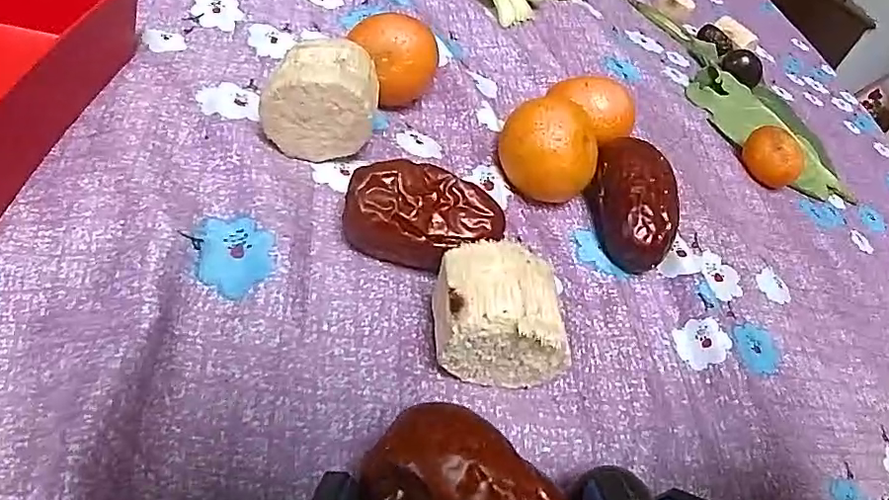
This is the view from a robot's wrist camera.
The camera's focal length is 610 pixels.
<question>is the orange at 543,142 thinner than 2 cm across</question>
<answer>no</answer>
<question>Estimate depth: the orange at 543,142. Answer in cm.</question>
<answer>about 18.7 cm</answer>
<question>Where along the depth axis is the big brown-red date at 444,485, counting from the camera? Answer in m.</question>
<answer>about 0.112 m</answer>
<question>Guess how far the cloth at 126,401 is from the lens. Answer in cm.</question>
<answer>about 12.0 cm</answer>
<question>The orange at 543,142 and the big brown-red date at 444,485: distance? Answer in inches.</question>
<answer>about 4.7 in</answer>
